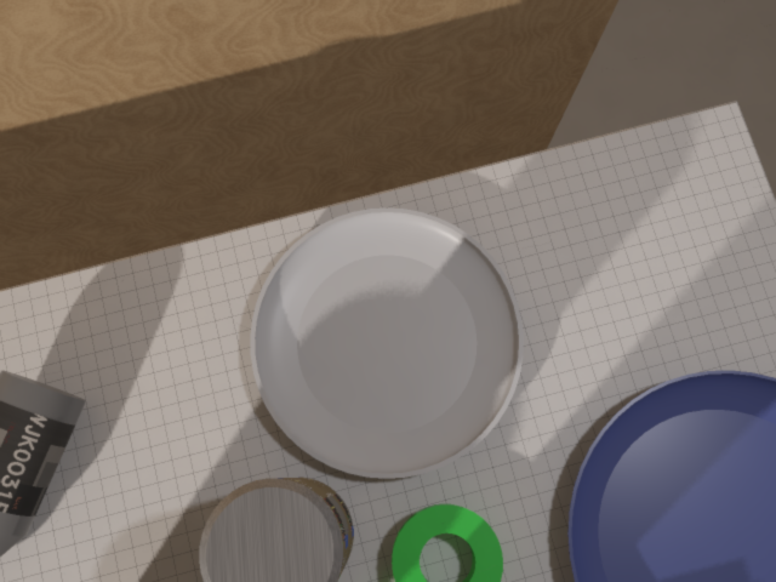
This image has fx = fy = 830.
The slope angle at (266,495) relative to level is 0°.
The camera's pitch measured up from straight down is 12°.
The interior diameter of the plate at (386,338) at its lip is 6 in.
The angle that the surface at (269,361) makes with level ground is 27°.
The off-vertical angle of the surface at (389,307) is 90°.
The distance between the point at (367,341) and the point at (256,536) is 7 in.
